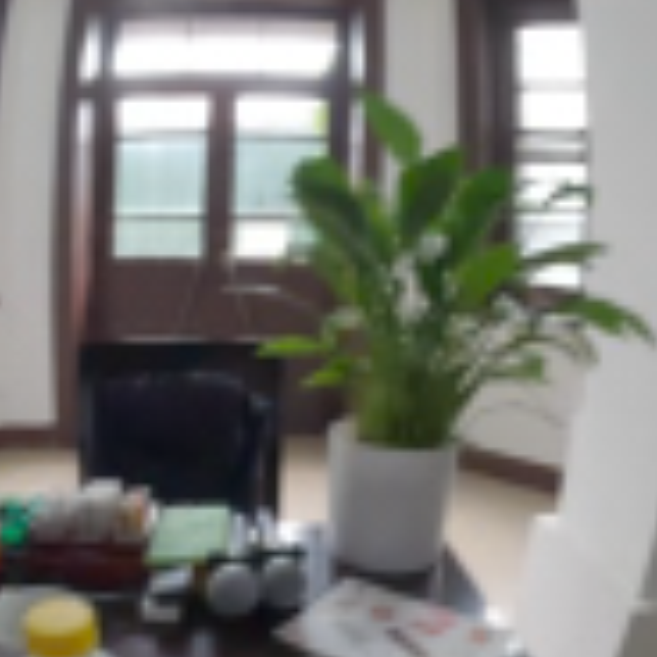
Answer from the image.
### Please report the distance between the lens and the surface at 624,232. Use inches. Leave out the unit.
52.4

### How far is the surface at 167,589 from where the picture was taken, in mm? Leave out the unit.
576

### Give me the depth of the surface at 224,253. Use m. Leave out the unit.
3.837

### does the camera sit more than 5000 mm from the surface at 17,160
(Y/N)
N.

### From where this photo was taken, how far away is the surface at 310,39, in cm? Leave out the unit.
376.2

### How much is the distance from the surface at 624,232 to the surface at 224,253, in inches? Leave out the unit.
111.7

